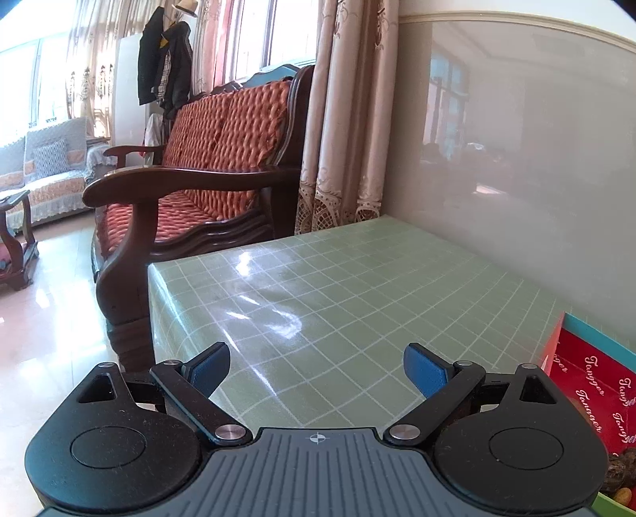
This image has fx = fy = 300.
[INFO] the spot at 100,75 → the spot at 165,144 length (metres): 1.71
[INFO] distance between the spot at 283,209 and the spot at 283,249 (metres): 0.38
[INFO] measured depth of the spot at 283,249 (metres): 0.46
